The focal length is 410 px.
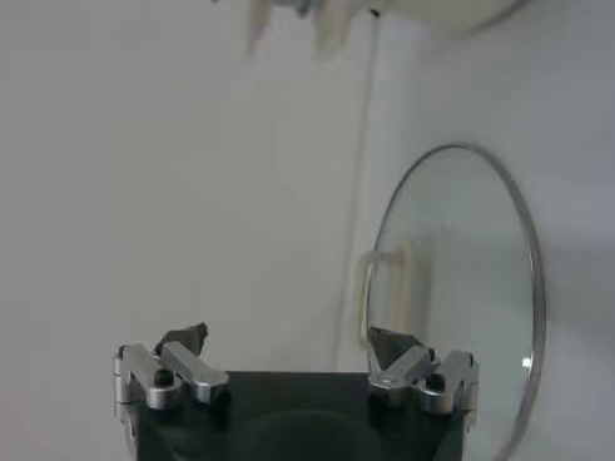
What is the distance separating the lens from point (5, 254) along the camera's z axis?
56.5 centimetres

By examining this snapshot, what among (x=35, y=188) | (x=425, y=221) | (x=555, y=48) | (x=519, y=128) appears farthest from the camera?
(x=35, y=188)

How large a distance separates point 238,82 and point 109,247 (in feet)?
1.01

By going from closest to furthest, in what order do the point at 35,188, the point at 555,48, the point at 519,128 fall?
the point at 555,48
the point at 519,128
the point at 35,188

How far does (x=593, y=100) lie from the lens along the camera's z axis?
0.24 meters

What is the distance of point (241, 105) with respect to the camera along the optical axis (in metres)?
0.59

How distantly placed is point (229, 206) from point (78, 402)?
380mm

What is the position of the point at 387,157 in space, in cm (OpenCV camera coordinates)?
(9.8, -9.1, 52.1)

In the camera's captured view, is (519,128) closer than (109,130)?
Yes

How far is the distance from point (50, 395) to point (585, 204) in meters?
0.70

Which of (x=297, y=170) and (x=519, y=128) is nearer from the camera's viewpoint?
(x=519, y=128)

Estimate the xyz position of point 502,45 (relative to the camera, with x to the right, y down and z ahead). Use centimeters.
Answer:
(14.5, -13.7, 31.8)

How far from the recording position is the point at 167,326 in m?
0.61

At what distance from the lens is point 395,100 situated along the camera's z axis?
1.680 ft

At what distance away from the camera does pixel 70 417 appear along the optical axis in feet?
1.96

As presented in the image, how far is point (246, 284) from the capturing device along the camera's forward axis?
24.39 inches

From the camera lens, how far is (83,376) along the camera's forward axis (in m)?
0.59

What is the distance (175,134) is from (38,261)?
0.28 meters

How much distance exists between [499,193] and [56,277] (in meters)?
0.58

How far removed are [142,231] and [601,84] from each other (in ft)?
1.78

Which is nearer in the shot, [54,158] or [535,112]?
[535,112]

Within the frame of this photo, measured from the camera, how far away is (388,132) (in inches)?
20.60

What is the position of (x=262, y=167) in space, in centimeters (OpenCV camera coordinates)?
(-6.8, -9.3, 60.6)
